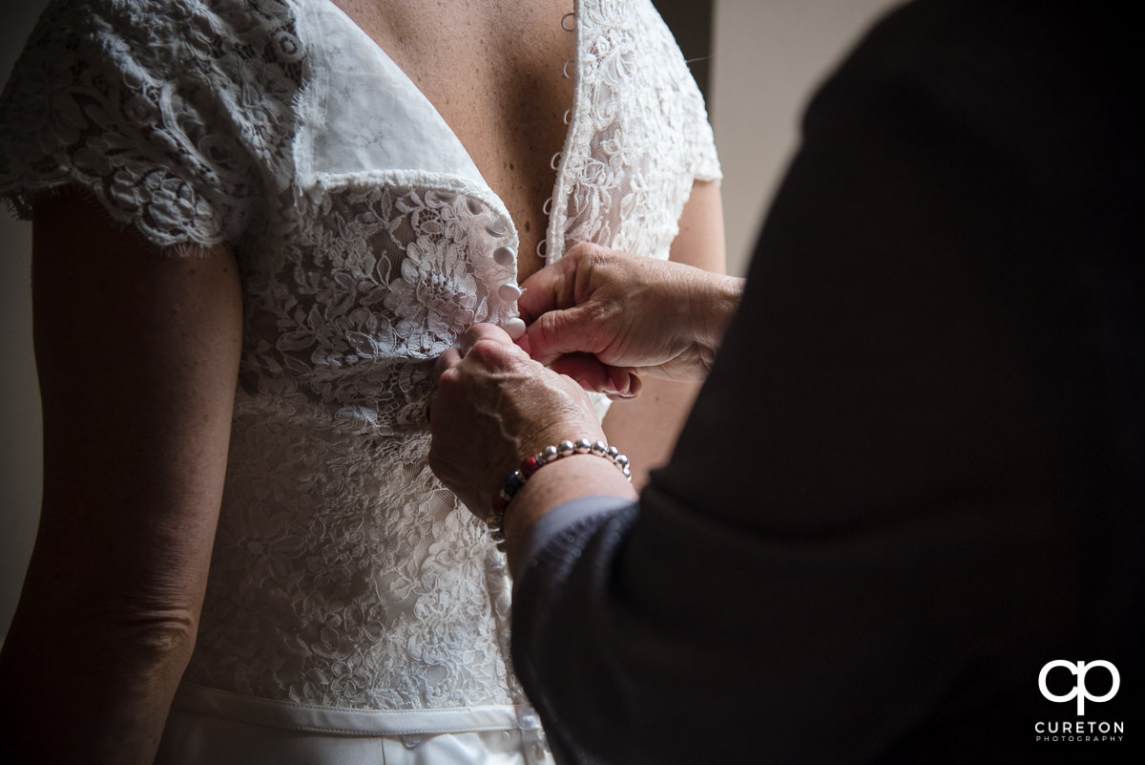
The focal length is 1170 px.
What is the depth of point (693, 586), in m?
0.434
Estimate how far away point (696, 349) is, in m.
0.713
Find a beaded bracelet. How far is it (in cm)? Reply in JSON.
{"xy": [536, 466], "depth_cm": 54.1}
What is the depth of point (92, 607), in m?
0.556
